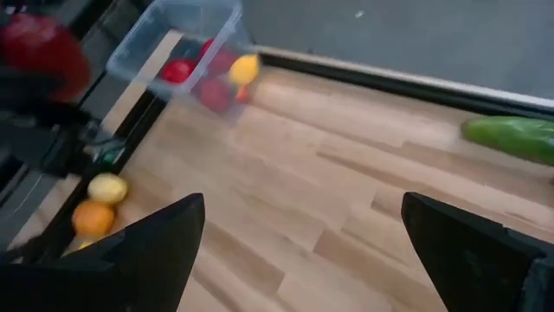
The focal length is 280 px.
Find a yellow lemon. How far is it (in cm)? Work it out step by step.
Pixel: (245, 68)
Edge pixels: (244, 55), (244, 84)
Size in the image = 84 - 55 = 29 px
Actual size ≈ 5.1 cm
Distance = focal length × actual size / size in the image = 280 × 5.1 / 29 = 49.2 cm
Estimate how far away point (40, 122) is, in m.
0.764
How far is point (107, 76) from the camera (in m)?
2.520
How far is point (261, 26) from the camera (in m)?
2.022
